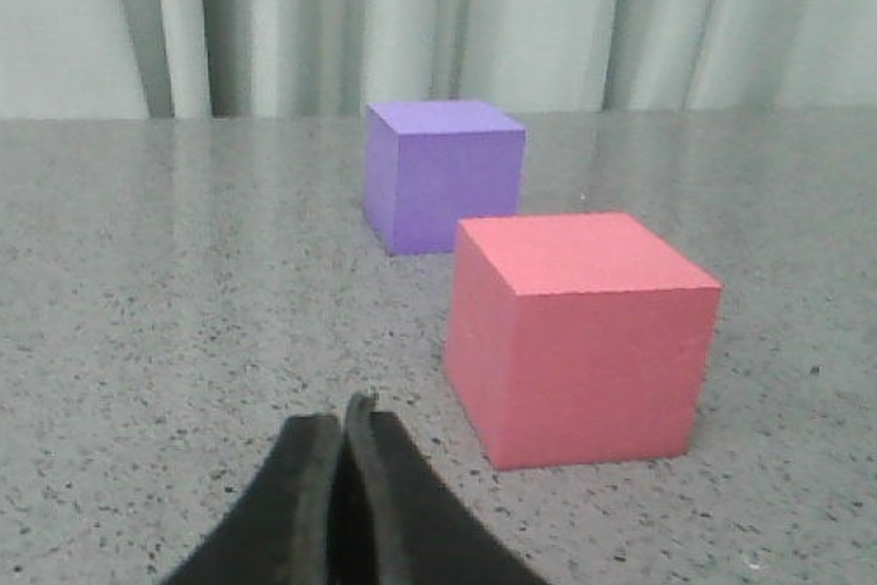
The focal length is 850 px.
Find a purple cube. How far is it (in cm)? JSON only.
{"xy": [444, 161], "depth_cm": 38.4}
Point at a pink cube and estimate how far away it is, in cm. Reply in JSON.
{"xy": [579, 332], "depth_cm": 23.7}
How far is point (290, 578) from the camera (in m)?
0.074
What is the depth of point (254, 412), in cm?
27.7
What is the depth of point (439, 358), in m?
0.312
